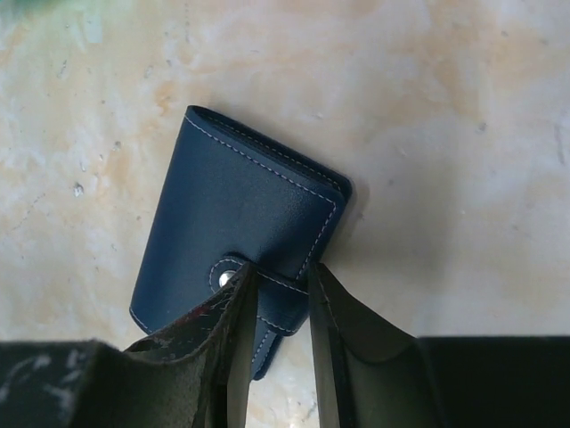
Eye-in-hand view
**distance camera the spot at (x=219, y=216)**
I'd say 15.3 centimetres.

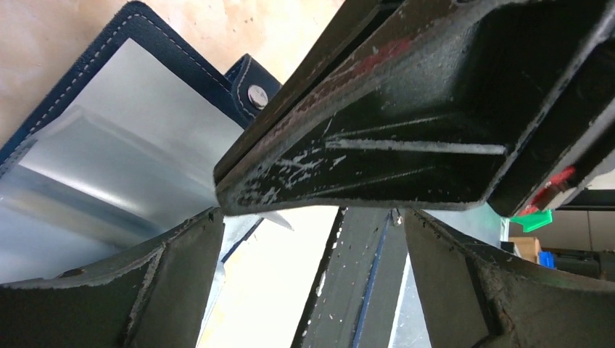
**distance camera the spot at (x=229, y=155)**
I'd say 8.7 centimetres.

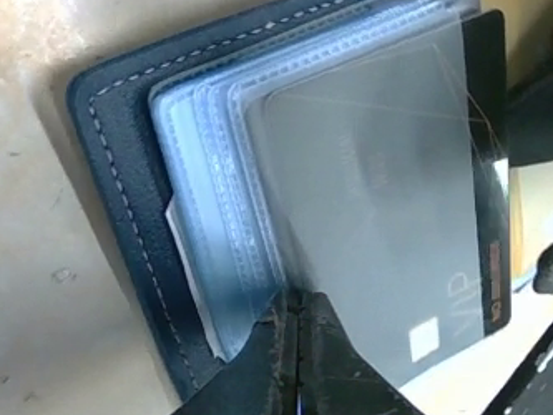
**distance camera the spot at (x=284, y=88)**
I'd say 12.9 centimetres.

